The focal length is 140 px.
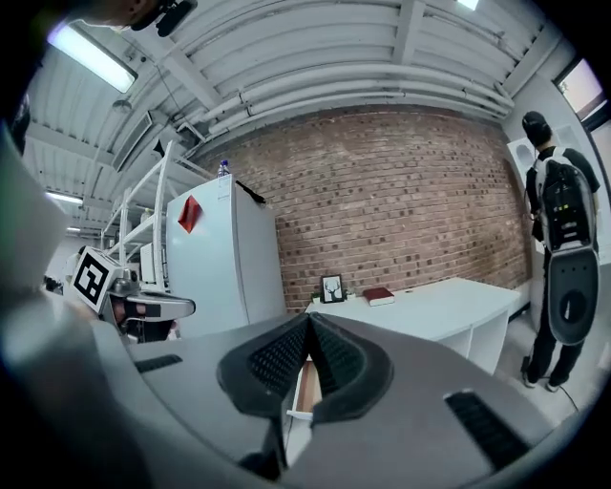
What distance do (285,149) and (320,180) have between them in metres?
0.480

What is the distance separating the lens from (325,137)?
115.1 cm

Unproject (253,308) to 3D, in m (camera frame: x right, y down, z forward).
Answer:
(-0.266, 0.309, 0.622)

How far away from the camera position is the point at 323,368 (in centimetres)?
8.3

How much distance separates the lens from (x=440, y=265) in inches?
36.19

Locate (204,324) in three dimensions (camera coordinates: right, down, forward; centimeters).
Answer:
(-50.3, 38.8, 55.0)

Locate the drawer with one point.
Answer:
(303, 386)

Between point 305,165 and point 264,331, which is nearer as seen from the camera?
point 264,331

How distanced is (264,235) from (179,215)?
0.493 m

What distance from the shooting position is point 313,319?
96 mm

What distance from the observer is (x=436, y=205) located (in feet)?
3.114

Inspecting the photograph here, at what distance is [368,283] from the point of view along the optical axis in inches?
40.10

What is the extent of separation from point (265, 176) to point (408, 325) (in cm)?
146.3

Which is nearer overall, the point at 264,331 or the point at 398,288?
the point at 264,331

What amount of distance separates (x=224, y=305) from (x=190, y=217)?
17.73 inches

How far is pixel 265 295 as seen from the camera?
2.544ft

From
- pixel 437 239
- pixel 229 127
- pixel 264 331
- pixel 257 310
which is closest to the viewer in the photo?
pixel 264 331

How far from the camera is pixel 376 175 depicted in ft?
3.454
